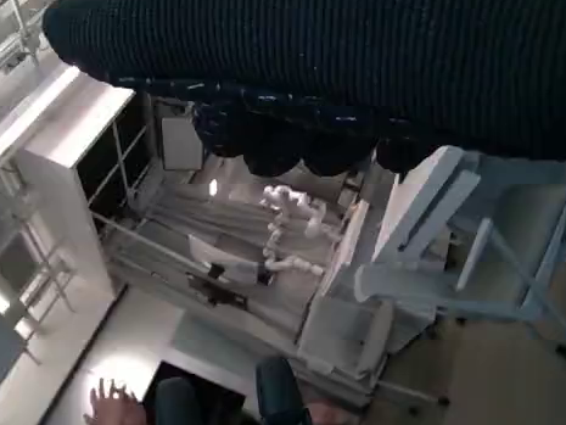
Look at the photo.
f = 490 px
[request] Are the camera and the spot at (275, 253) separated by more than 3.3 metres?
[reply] Yes
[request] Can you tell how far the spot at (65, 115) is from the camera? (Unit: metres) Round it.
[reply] Close to 3.10 metres.
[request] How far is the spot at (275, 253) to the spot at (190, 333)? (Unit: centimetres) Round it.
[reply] Close to 106 centimetres.
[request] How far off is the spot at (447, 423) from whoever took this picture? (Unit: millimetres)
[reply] About 2447 millimetres from the camera.
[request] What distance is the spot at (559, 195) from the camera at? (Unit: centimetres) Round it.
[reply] I'd estimate 131 centimetres.
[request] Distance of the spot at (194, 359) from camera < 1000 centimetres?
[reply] Yes
